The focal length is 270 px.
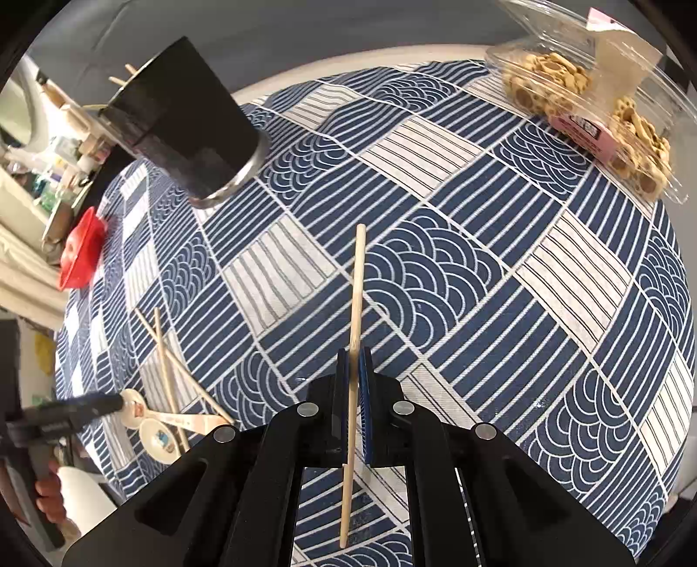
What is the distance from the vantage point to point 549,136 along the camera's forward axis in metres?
0.156

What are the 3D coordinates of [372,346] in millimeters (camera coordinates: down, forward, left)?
(32, 150, -14)

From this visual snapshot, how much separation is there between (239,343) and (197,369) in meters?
0.050

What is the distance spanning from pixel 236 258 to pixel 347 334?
115 millimetres

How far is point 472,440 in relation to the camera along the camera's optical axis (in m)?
0.062

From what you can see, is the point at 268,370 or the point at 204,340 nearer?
the point at 268,370

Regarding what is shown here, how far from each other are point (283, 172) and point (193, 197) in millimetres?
109

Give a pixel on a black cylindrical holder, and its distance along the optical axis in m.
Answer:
[183,127], 0.160 m

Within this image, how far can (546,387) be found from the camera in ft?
0.363

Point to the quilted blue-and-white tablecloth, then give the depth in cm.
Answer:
(501,284), 13.7 cm

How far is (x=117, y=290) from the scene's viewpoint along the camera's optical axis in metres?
0.268

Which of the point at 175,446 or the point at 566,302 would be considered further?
the point at 175,446

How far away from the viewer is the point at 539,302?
12.7 cm

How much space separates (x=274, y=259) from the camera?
7.53 inches

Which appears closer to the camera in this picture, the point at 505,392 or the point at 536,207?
the point at 505,392

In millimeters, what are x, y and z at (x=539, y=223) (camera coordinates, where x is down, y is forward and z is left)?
(-44, 140, -126)

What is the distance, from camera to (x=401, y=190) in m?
0.178

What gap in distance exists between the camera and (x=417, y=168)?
181mm

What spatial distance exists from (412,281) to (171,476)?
5.80 inches
